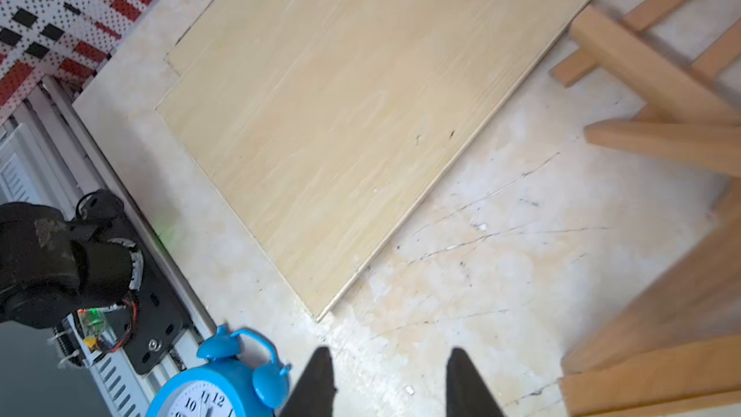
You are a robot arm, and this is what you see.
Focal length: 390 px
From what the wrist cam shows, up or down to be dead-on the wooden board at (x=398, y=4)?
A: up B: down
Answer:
A
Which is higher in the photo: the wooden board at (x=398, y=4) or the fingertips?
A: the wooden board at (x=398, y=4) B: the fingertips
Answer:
A
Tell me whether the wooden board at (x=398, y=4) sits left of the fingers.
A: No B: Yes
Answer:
A
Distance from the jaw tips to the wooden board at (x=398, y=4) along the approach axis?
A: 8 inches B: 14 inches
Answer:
B
